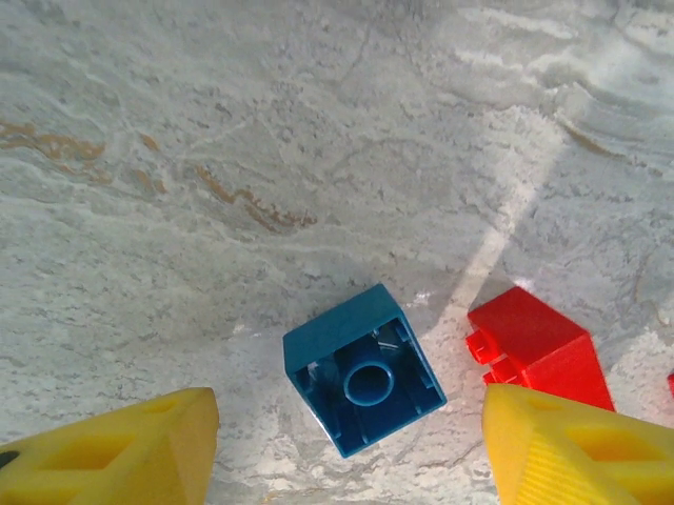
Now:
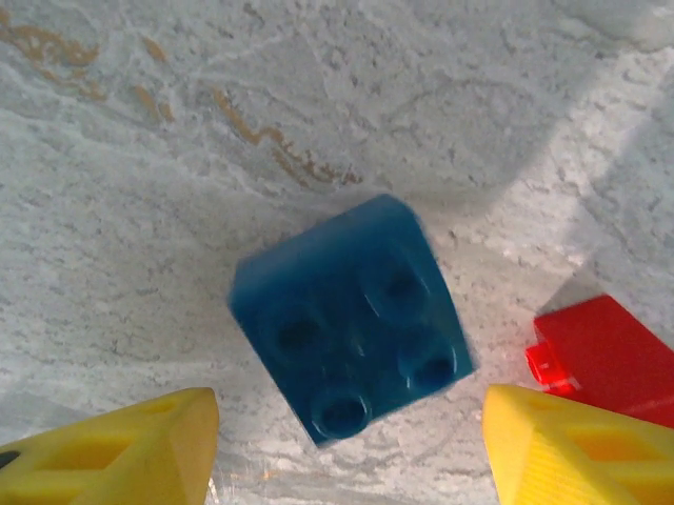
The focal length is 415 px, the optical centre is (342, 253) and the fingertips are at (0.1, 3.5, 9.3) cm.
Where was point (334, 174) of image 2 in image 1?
[295, 218]
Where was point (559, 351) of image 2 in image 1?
[492, 337]
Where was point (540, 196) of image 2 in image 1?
[452, 216]
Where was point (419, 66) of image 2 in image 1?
[347, 134]
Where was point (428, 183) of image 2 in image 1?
[367, 217]
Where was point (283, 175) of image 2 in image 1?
[256, 224]
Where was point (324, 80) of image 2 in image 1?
[280, 150]
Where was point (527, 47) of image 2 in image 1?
[420, 114]
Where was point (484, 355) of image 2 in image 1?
[435, 351]
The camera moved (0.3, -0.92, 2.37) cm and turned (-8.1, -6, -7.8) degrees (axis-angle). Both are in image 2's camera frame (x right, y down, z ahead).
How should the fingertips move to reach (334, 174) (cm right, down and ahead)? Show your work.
Match in image 1: (295, 218)
Lens distortion: small
Corrected for the turn = (295, 218) rotated by (8.1, 6, 7.8) degrees = (347, 155)
Parallax in y = 155 - 174 = -19 px
Pixels from centre = 155 - 253 = -98 px
Depth = (focal length × move down - pixels from centre × move ahead) / parallax = (415 × (-0.92) - (-98) × 2.37) / (-19) = (-381.8 - (-232.26)) / (-19) = -149.54 / (-19) = 7.9 cm
Right of the camera = (x - centre x) × depth / focal length = (334 - 342) × 7.9 / 415 = -0.2 cm
Down from the camera = (y - centre y) × depth / focal length = (174 - 253) × 7.9 / 415 = -1.5 cm
From the fingertips = (right, down, depth) - fingertips = (-0.2, -1.5, 7.9) - (0.1, 3.5, 9.3) = (-0.3, -5.0, -1.4) cm
Between the fingers? no
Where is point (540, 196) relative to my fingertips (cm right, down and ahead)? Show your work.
Match in image 1: (452, 216)
Lens distortion: small
Corrected for the turn = (452, 216) rotated by (8.1, 6, 7.8) degrees = (511, 173)
Parallax in x = 511 - 540 = -29 px
Pixels from centre = 511 - 342 = 169 px
Depth = (focal length × move right - pixels from centre × move ahead) / parallax = (415 × 0.3 - 169 × 2.37) / (-29) = (124.5 - 400.53) / (-29) = -276.03 / (-29) = 9.5 cm
Right of the camera = (x - centre x) × depth / focal length = (540 - 342) × 9.5 / 415 = 4.5 cm
Down from the camera = (y - centre y) × depth / focal length = (196 - 253) × 9.5 / 415 = -1.3 cm
From the fingertips = (right, down, depth) - fingertips = (4.5, -1.3, 9.5) - (0.1, 3.5, 9.3) = (4.4, -4.8, 0.2) cm
Between the fingers? no
